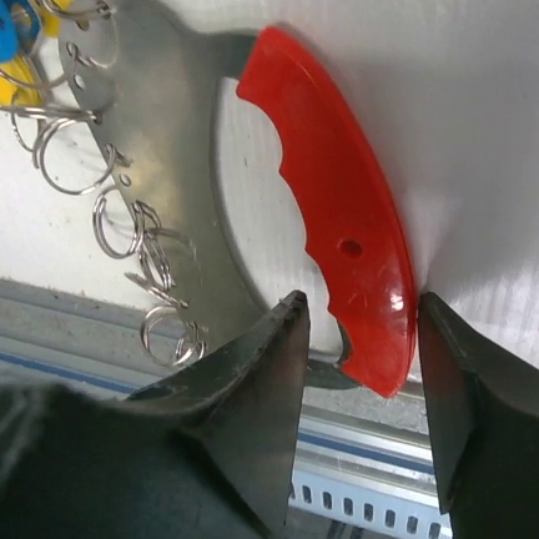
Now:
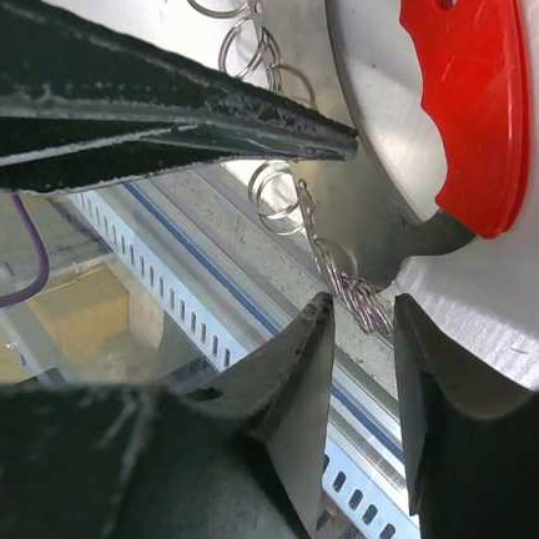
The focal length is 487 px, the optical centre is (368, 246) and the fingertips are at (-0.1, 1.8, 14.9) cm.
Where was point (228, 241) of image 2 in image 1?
[60, 340]
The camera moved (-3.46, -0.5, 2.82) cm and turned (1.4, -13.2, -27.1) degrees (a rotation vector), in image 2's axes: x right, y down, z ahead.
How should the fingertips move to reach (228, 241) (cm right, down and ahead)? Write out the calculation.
Match in image 1: (60, 340)
Lens distortion: too large to triangulate
Depth ≈ 22.9 cm
Right of the camera = (x - centre x) · depth / focal length = (228 - 368) · 22.9 / 487 = -6.6 cm
Down from the camera = (y - centre y) · depth / focal length = (241 - 246) · 22.9 / 487 = -0.2 cm
Offset = (right, down, depth) - fingertips = (-6.6, -0.2, 22.9) - (-0.1, 1.8, 14.9) = (-6.5, -2.0, 8.0) cm
Is that point where the fingertips would close? no
